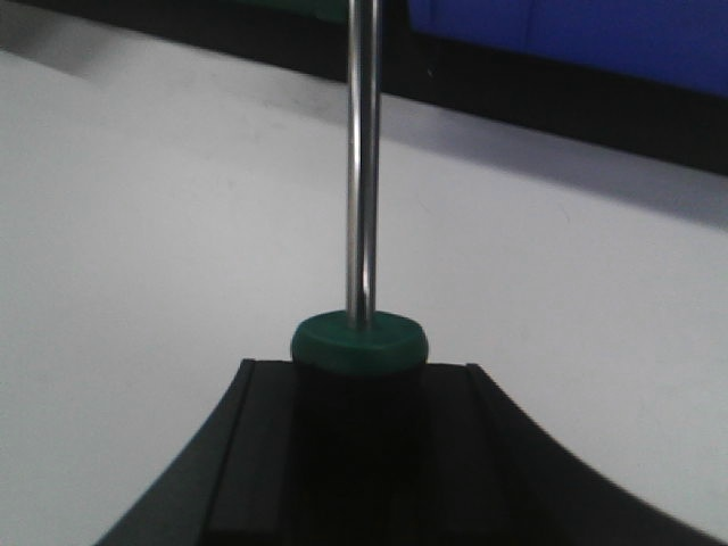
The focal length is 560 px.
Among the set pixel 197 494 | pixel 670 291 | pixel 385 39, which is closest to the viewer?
pixel 197 494

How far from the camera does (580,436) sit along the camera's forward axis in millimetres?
416

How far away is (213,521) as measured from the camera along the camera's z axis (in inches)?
2.53

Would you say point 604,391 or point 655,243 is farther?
point 655,243

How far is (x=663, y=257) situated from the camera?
492 millimetres

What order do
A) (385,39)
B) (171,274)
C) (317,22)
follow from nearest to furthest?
1. (171,274)
2. (385,39)
3. (317,22)

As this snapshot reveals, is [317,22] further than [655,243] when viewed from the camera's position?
Yes

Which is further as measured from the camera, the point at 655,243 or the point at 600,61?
the point at 600,61

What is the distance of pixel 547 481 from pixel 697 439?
1.359 feet

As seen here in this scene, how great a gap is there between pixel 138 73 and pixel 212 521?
730mm

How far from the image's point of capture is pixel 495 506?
0.069 m

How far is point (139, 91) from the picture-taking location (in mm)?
680

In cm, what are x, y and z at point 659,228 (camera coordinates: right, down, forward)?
(26.5, -2.4, 50.9)

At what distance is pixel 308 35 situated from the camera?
2.167 ft

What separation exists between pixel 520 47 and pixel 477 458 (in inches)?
22.56

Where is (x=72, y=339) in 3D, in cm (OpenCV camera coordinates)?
(-25.4, 7.4, 49.7)

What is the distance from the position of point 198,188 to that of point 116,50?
279 mm

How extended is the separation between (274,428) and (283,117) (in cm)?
58.2

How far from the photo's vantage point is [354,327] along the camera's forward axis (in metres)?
0.106

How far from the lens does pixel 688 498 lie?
1.266ft

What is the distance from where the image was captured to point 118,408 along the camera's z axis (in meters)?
0.457

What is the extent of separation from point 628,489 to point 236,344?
31.6 centimetres

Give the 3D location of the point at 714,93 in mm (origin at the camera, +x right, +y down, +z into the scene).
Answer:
(326, -149, 527)
